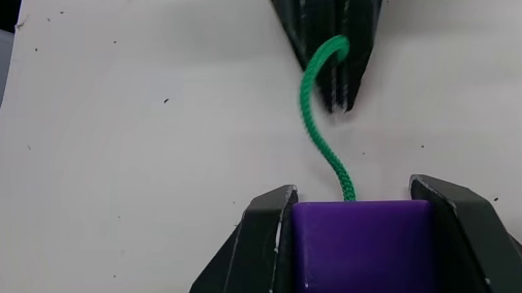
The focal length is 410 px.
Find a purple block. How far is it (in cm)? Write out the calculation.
Position in the image: (365, 286)
Edge pixels: (296, 280), (434, 277)
Size in pixels = √((434 - 296)² + (280 - 277)²) = 138 px
Real size ≈ 2.6 cm
Distance from the camera = focal length × real size / size in pixels = 410 × 2.6 / 138 = 7.7 cm
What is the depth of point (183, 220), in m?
0.104
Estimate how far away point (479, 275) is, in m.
0.062
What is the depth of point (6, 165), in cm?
11.1
